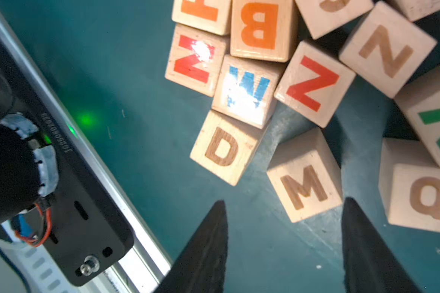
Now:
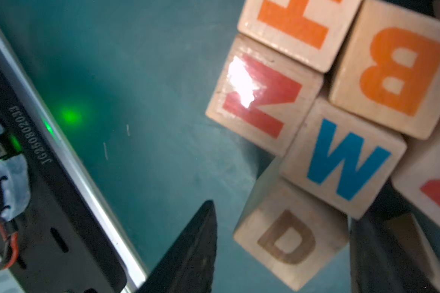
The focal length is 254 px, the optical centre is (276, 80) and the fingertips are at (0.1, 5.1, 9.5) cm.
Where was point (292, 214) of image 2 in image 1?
[221, 128]
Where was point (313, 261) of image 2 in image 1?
[239, 159]
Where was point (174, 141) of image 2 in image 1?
[155, 114]
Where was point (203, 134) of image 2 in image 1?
[174, 106]
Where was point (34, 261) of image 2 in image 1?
[63, 233]
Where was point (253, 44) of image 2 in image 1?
[184, 28]
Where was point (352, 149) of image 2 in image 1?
[249, 81]
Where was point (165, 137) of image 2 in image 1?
[149, 113]
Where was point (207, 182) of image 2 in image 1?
[181, 141]
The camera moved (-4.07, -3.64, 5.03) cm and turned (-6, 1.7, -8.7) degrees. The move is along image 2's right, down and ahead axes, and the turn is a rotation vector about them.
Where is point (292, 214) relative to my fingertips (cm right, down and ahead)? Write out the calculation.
Match in image 1: (221, 128)
Lens distortion: small
With the camera's turn undone = (221, 128) rotated by (6, -1.7, 8.7) degrees = (209, 92)
Disparity in y = 92 - 214 = -122 px
Pixels from centre = 92 - 80 = 12 px
Depth = (focal length * move down - pixels from centre * move ahead) / disparity = (254 * (-3.64) - 12 * 5.03) / (-122) = (-924.56 - 60.36) / (-122) = -984.92 / (-122) = 8.1 cm
Right of the camera ~ 0.5 cm
Down from the camera ~ 4.0 cm
From the fingertips = (right, down, depth) - fingertips = (0.5, 4.0, 8.1) - (0.1, 5.1, 9.5) = (0.4, -1.1, -1.4) cm
If I closed now, would that point be between the fingertips? maybe
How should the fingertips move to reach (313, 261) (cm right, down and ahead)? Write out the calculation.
Match in image 1: (239, 159)
Lens distortion: small
With the camera's turn undone = (239, 159) rotated by (6, -1.7, 8.7) degrees = (223, 124)
Disparity in y = 124 - 261 = -137 px
Pixels from centre = 124 - 80 = 44 px
Depth = (focal length * move down - pixels from centre * move ahead) / disparity = (254 * (-3.64) - 44 * 5.03) / (-137) = (-924.56 - 221.32) / (-137) = -1145.88 / (-137) = 8.4 cm
Right of the camera ~ 1.2 cm
Down from the camera ~ 5.6 cm
From the fingertips = (right, down, depth) - fingertips = (1.2, 5.6, 8.4) - (0.1, 5.1, 9.5) = (1.1, 0.5, -1.1) cm
If I closed now, would that point be between the fingertips? yes
